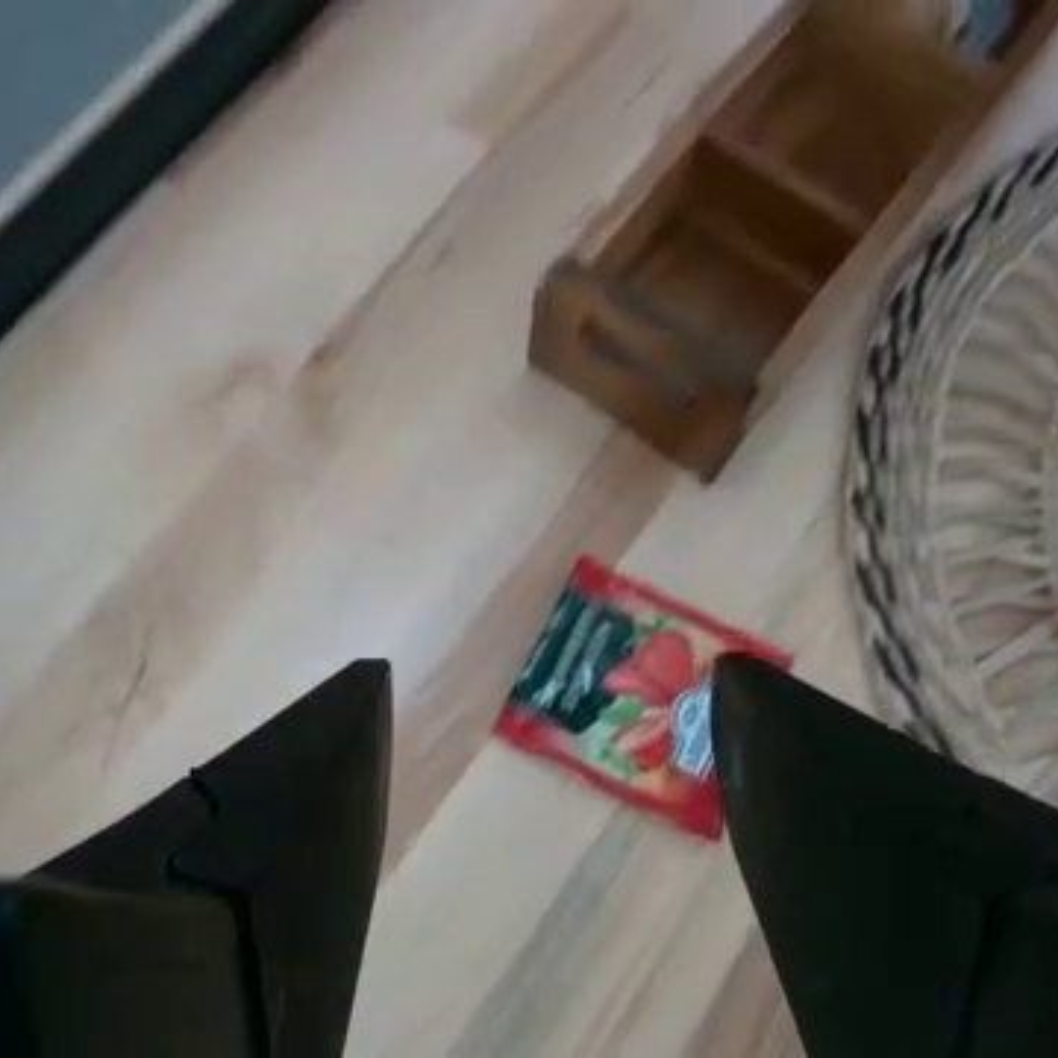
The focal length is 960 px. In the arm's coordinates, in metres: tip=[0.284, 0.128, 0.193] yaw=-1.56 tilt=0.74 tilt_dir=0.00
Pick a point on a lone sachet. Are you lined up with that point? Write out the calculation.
Lone sachet: at (627, 692)
Going straight down, the gripper lands at: (498, 847)
Gap right in the picture ≈ 0.041 m
Gap up in the picture ≈ 0.047 m
Picture right, in the arm's axes = (cos(yaw), sin(yaw)) = (cos(-1.56), sin(-1.56)) = (0.011, -1.000)
Picture up, in the arm's axes = (-sin(yaw), cos(yaw)) = (1.000, 0.011)
Move = gap right × picture right + gap up × picture up = 0.041 × (0.011, -1.000) + 0.047 × (1.000, 0.011) = (0.047, -0.040) m
Goal = tip + move = (0.284, 0.128) + (0.047, -0.040) = (0.331, 0.088) m
Distance to move = √(0.047² + (-0.040)²) = 0.062 m
Lined up (within 0.02 m)? 0.062 ≥ 0.02, so no
